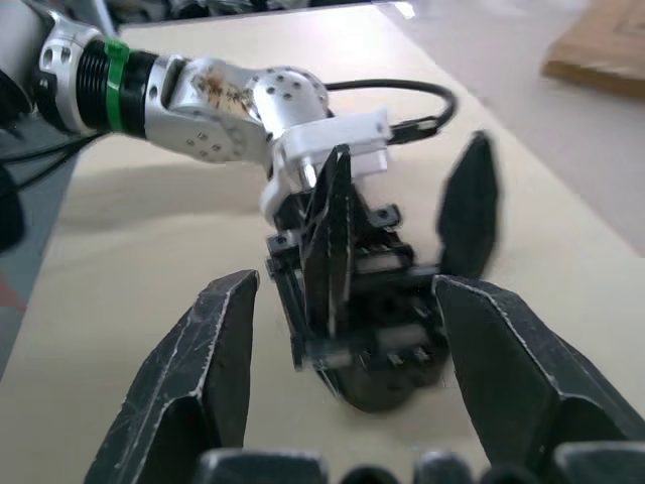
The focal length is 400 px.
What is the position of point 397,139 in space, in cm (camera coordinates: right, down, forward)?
(3.5, -4.9, 18.9)

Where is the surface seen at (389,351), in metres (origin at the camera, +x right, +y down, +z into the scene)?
(0.024, 0.040, 0.144)

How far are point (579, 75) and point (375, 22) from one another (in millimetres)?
295

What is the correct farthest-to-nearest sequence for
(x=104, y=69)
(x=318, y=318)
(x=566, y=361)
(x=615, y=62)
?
(x=615, y=62), (x=104, y=69), (x=318, y=318), (x=566, y=361)

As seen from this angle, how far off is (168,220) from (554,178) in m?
0.295

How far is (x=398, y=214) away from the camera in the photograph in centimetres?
16.5

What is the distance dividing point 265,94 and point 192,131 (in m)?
0.051

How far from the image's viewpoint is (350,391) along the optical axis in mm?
170

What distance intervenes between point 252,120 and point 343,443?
0.607 feet

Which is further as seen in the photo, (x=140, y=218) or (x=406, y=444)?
(x=140, y=218)

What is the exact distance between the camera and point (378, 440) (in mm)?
172

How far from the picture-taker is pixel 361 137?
179 mm

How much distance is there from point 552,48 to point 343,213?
449mm

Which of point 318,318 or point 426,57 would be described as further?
point 426,57

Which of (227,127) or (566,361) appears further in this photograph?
(227,127)

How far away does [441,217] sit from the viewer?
0.140 meters

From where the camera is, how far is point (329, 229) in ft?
0.390

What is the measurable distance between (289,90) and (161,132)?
0.277ft

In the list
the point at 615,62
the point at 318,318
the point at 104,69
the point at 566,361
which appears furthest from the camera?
the point at 615,62

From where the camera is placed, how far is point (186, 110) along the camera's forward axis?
0.237 metres

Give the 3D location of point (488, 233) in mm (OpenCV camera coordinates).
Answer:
(54, -3, 129)

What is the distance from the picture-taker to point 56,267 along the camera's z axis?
0.250 meters

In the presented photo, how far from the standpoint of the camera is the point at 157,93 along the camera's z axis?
232mm
